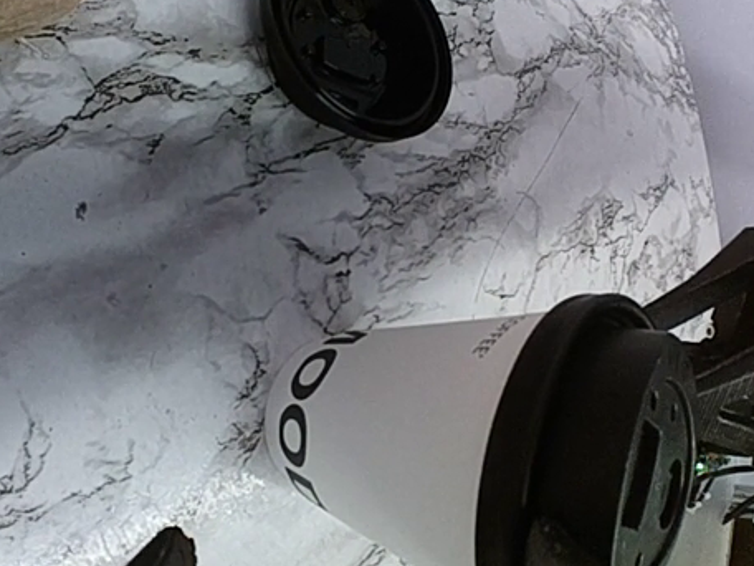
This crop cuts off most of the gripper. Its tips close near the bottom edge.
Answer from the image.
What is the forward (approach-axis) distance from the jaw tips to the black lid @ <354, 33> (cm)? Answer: 17.8 centimetres
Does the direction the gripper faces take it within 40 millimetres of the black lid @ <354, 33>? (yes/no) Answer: no
